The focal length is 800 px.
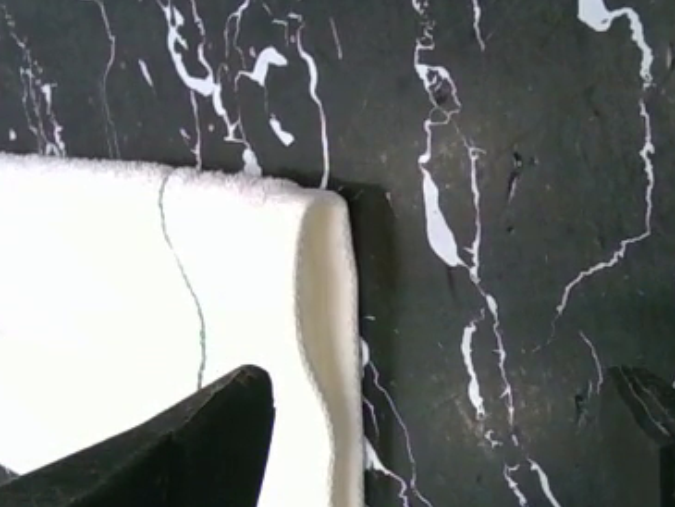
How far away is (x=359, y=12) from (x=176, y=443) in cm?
15.1

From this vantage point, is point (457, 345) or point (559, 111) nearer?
point (559, 111)

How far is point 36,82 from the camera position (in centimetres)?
34.8

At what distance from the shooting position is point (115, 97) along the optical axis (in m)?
0.311

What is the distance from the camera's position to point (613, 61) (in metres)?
0.175

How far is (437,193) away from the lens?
8.50 inches

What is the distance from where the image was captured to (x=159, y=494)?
9.7cm

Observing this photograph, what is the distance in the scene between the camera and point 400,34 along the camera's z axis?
215 mm

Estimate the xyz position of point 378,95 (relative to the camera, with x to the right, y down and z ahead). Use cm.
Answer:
(1.2, -4.3, 22.5)

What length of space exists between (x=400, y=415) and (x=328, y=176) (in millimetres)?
74

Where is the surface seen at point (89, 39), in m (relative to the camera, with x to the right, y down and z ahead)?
(-0.088, -0.078, 0.317)

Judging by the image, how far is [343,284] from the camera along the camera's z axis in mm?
243

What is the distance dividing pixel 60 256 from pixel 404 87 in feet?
0.621

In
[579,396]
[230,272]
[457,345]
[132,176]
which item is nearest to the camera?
[579,396]

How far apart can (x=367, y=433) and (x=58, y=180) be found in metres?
0.168

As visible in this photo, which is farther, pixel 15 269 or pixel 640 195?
pixel 15 269

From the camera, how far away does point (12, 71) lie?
360 millimetres

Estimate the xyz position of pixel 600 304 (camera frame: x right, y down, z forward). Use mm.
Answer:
(64, 12, 187)

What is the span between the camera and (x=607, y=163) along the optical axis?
7.07 inches

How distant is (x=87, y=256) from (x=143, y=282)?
3.5 cm

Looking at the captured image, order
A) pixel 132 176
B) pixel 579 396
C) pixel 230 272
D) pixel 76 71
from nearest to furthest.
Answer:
pixel 579 396 < pixel 230 272 < pixel 132 176 < pixel 76 71

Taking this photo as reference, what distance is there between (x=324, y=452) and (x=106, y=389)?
0.422 ft

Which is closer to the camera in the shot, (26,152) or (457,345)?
(457,345)
